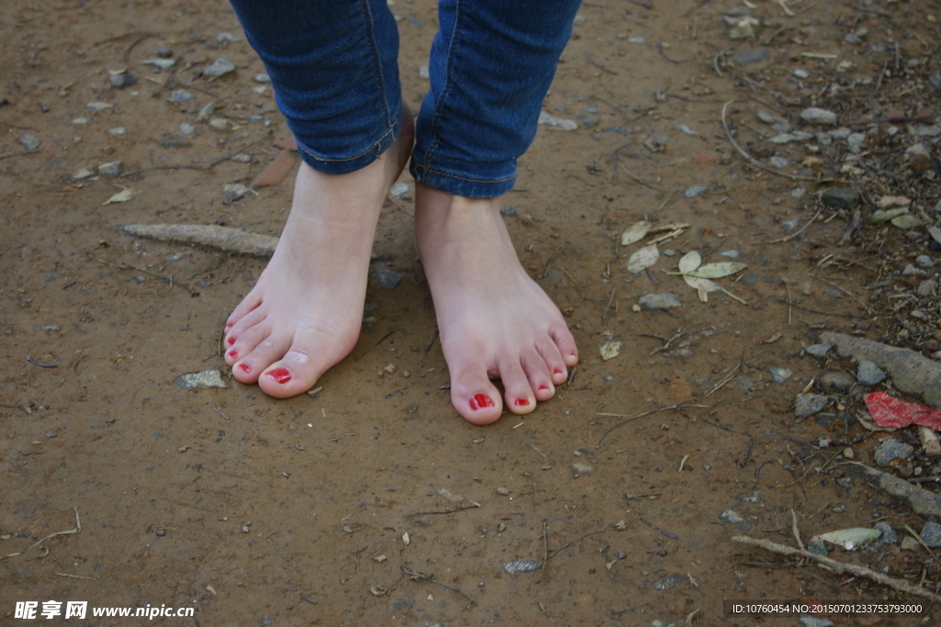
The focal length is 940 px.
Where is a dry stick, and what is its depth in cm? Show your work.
Position in the image: (752, 158)
Endpoints: (721, 125), (821, 182)
Size in pixels = √((821 − 721)² + (182 − 125)²) = 115 px
Actual size ≈ 9.5 cm
Depth = focal length × actual size ÷ size in pixels = 940 × 9.5 ÷ 115 = 77.7 cm
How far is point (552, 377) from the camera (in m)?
0.599
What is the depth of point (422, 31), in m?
0.948
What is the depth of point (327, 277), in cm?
60.5
